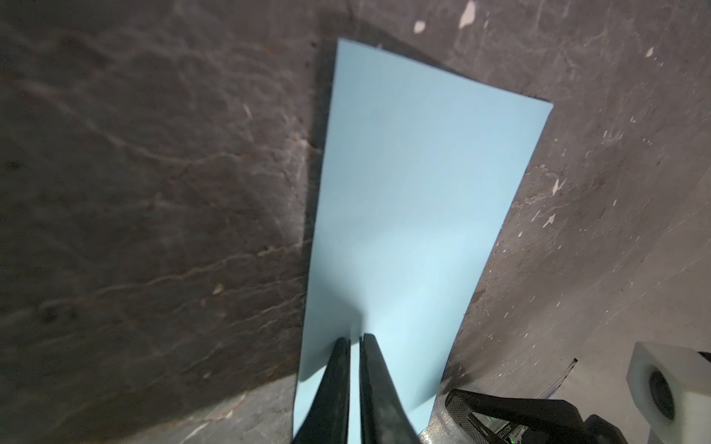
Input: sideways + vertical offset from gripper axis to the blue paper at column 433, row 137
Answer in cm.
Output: To line the gripper up with the blue paper at column 433, row 137 in its own frame, it should move 2.5 centimetres to the right and 7.2 centimetres up.
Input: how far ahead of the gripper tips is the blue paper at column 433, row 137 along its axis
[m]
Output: In the pointing direction, the distance still to close between the jaws and the blue paper at column 433, row 137 is 0.015 metres.
